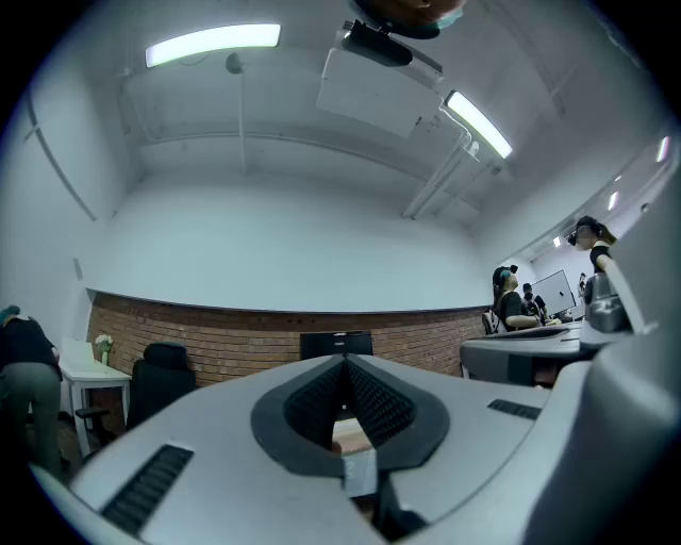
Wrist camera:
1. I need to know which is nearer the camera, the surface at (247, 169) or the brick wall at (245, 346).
The brick wall at (245, 346).
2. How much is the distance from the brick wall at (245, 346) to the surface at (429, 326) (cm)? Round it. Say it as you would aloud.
One hundred eighty-four centimetres.
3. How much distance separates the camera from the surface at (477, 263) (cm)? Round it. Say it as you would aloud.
Two hundred forty-one centimetres.
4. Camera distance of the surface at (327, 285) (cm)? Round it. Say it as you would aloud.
One hundred thirty-eight centimetres.
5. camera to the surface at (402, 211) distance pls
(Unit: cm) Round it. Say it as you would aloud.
Two hundred twenty-four centimetres.
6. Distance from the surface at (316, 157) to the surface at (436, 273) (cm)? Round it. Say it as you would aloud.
Two hundred nine centimetres.
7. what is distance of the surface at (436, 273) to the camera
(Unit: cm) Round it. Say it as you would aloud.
One hundred ninety-one centimetres.
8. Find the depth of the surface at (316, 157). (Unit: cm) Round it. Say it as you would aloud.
One hundred sixty-seven centimetres.
